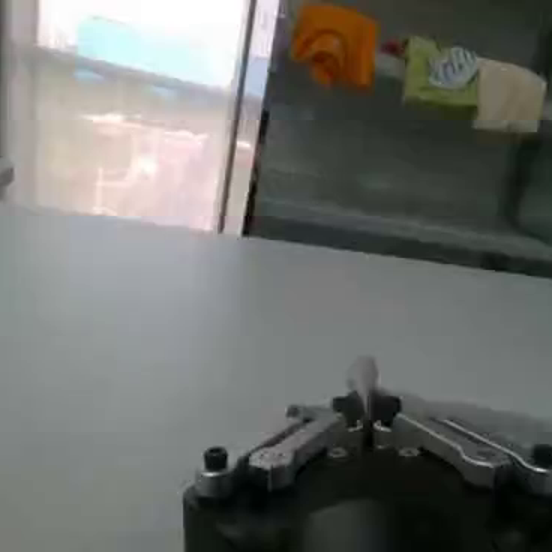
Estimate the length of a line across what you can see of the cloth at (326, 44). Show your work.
True size ~ 18.0 cm
Opposite edges: (293, 41), (375, 50)
Size in pixels = sqrt((375 - 293)**2 + (50 - 41)**2) = 82 px
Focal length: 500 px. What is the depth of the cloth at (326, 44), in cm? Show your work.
Distance from the camera = focal length * true size / size in pixels = 500 * 18.0 / 82 = 109.8 cm
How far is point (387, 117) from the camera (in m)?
1.52
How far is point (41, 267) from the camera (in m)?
0.39
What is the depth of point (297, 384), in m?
0.31
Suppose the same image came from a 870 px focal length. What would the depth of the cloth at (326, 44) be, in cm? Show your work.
Distance from the camera = focal length * true size / size in pixels = 870 * 18.0 / 82 = 191.0 cm
